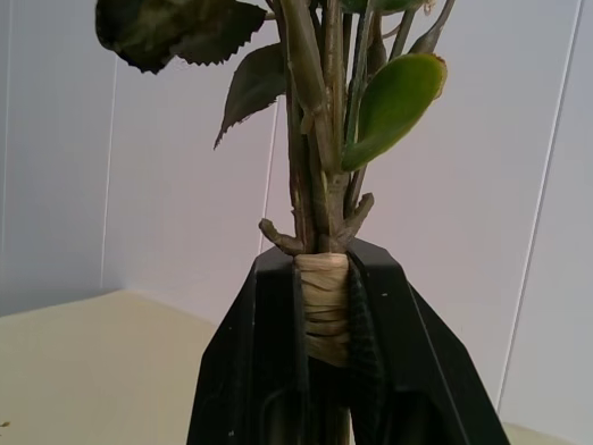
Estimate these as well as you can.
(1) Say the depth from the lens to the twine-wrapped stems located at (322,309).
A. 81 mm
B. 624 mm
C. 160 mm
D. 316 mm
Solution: A. 81 mm
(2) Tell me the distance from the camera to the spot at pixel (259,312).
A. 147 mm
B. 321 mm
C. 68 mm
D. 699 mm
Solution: C. 68 mm
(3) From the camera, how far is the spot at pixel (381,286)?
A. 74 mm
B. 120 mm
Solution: A. 74 mm
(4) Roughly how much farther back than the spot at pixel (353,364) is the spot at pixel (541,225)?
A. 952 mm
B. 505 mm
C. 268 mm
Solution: B. 505 mm
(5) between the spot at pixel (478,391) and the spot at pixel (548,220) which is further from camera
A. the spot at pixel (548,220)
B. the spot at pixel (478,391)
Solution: A. the spot at pixel (548,220)
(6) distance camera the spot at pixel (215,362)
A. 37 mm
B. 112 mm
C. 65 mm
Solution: C. 65 mm
